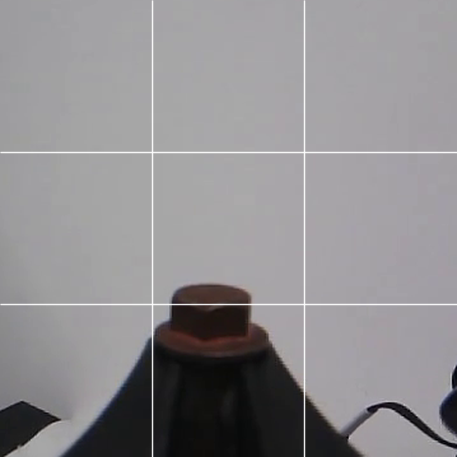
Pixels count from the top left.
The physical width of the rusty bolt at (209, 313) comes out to 1.4 centimetres.
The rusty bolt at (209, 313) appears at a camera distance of 10.4 centimetres.
